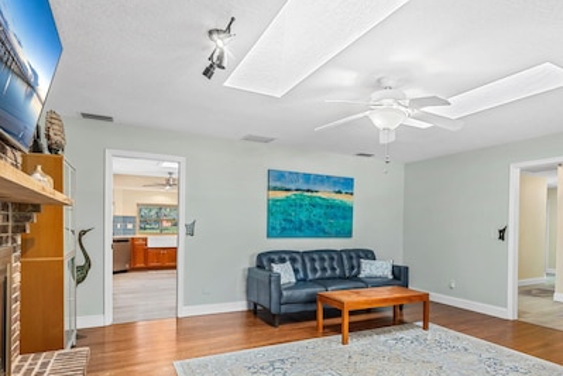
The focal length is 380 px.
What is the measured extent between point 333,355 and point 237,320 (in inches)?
68.9

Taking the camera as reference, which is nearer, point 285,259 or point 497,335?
point 497,335

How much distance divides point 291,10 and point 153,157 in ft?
10.9

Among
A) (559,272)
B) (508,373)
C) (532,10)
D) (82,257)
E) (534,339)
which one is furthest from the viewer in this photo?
(559,272)

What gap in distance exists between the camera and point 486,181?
16.9 feet

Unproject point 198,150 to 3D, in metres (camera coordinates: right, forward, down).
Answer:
(-1.06, 5.37, -0.46)

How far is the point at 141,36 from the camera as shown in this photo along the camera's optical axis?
268 cm

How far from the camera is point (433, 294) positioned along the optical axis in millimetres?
5874

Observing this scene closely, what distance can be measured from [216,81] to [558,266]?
638 centimetres

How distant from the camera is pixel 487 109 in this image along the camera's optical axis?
11.9 ft

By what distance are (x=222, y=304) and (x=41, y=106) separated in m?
3.61

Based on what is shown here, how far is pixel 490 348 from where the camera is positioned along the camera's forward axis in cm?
341

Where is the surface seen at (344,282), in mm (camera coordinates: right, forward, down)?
(883, 5042, 1296)

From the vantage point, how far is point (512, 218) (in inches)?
186

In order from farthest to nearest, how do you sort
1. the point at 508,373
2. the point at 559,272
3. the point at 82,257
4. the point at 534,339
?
1. the point at 559,272
2. the point at 82,257
3. the point at 534,339
4. the point at 508,373

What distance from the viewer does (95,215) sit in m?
4.88

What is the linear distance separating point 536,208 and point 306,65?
277 inches

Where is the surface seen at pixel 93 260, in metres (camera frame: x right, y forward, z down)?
(-2.19, 4.86, 0.90)

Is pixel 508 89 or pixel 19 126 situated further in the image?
pixel 508 89

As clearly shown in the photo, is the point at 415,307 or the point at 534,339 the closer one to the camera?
the point at 534,339

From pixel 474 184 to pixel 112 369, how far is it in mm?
4992

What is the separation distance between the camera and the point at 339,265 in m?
5.59

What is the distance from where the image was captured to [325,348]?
3.62 m
